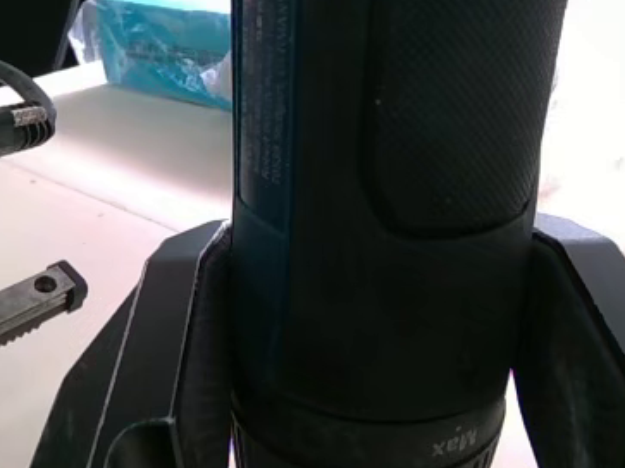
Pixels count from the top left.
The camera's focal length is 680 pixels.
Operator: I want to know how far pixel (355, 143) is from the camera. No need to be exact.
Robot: The depth is 7 cm.
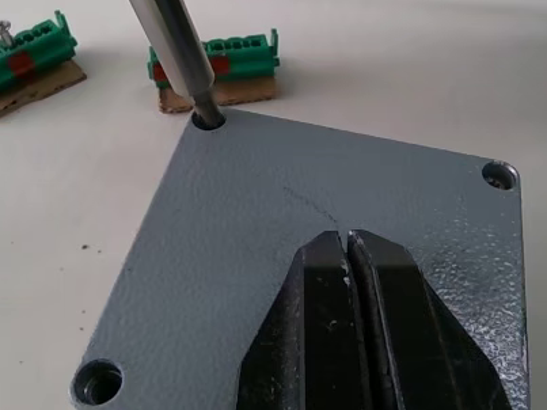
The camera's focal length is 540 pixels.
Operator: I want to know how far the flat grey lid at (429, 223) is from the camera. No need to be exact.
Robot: The depth is 11 cm.
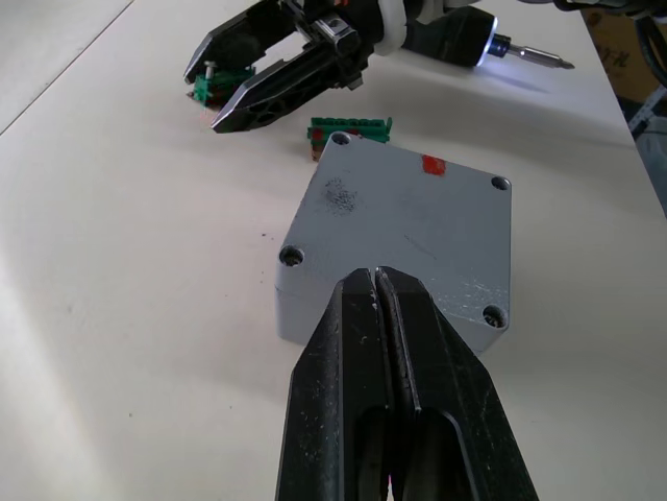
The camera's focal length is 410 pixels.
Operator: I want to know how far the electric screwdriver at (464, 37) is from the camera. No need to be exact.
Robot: The depth is 29 cm.
